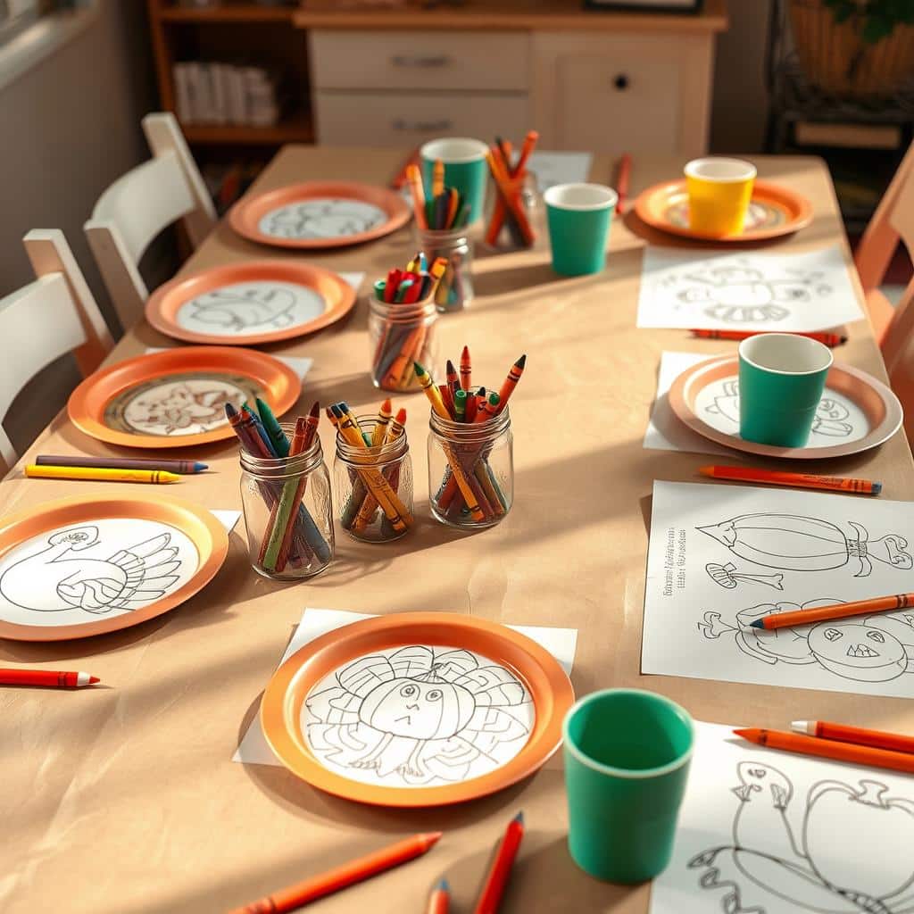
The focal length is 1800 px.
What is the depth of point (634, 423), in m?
1.633
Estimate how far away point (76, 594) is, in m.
1.416
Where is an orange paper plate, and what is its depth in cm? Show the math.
Pixel: (417, 709)
Edges: (261, 717), (573, 700)
Size in the image = √((573 − 261)² + (717 − 700)²) = 312 px
Actual size ≈ 22.5 cm
Depth = focal length × actual size ÷ size in the image = 1800 × 22.5 ÷ 312 = 129.8 cm
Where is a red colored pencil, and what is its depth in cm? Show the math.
Pixel: (745, 336)
Edges: (692, 334), (845, 339)
Size in the image = √((845 − 692)² + (339 − 334)²) = 153 px
Actual size ≈ 15.2 cm
Depth = focal length × actual size ÷ size in the image = 1800 × 15.2 ÷ 153 = 178.8 cm
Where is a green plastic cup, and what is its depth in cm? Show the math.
Pixel: (625, 782)
Edges: (618, 880), (631, 690)
Size in the image = √((631 − 618)² + (880 − 690)²) = 190 px
Actual size ≈ 12.3 cm
Depth = focal length × actual size ÷ size in the image = 1800 × 12.3 ÷ 190 = 116.5 cm
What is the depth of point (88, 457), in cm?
159.3
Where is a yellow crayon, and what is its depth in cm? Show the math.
Pixel: (101, 474)
Edges: (26, 470), (179, 478)
Size in the image = √((179 − 26)² + (478 − 470)²) = 153 px
Actual size ≈ 13.4 cm
Depth = focal length × actual size ÷ size in the image = 1800 × 13.4 ÷ 153 = 157.6 cm
